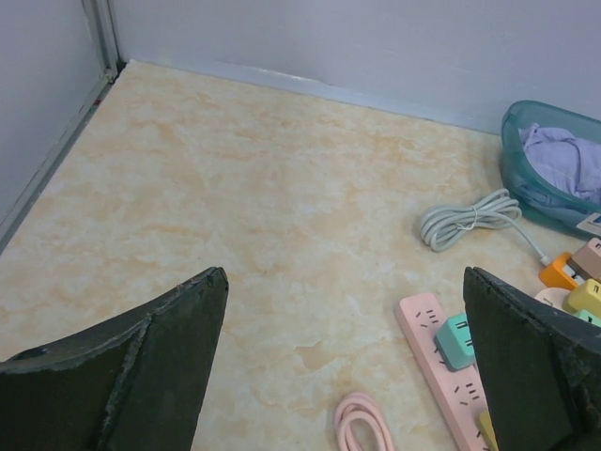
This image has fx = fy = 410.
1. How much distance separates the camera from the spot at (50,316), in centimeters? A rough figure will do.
41 centimeters
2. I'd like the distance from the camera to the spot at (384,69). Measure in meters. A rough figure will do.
0.69 meters
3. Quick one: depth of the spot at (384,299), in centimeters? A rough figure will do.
47 centimeters
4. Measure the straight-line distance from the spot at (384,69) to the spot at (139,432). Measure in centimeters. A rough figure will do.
70 centimeters
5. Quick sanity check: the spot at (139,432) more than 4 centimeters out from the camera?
Yes
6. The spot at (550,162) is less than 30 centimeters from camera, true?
No
